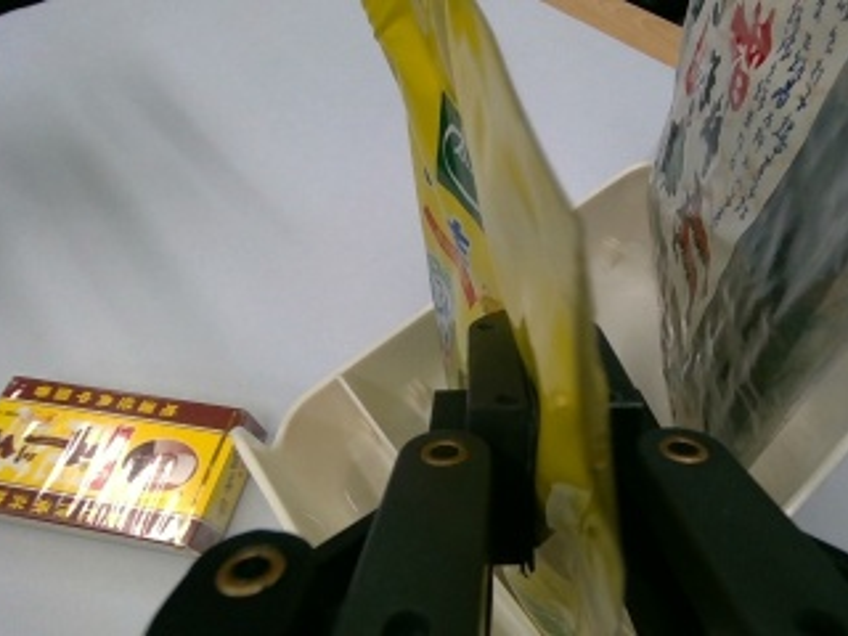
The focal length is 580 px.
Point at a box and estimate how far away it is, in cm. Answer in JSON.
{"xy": [104, 462], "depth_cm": 24.0}
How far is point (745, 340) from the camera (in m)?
0.134
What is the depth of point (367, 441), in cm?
24.3
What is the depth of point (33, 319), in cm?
31.5
